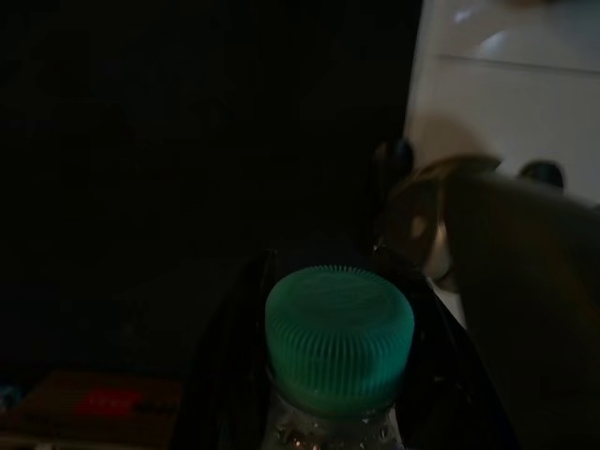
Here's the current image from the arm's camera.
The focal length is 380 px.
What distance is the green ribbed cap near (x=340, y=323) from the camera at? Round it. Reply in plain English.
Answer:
About 7 centimetres.
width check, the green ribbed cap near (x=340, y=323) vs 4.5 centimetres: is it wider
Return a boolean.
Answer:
false
